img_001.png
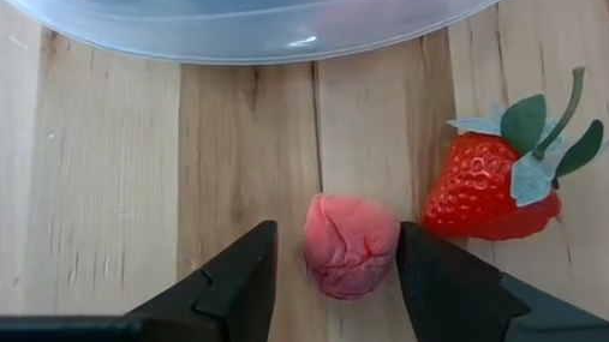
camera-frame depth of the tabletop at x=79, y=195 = 12.0 centimeters
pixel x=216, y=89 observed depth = 12.3 centimeters
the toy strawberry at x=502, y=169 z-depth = 9.8 centimeters
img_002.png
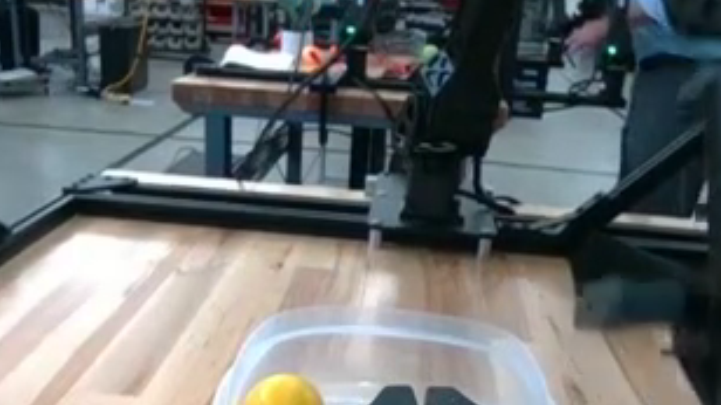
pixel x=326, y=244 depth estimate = 74.0 centimeters
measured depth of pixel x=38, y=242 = 67.5 centimeters
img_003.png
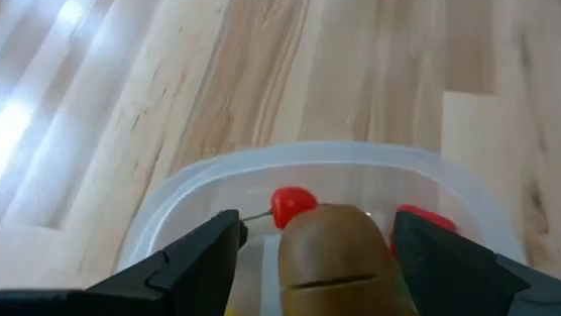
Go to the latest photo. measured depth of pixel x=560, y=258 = 15.9 centimeters
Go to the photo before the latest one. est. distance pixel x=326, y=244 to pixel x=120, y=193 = 22.9 centimeters
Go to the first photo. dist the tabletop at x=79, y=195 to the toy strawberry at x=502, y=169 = 12.2 centimeters
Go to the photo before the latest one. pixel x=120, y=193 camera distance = 79.6 centimeters
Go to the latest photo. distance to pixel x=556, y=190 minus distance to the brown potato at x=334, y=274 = 5.4 centimeters
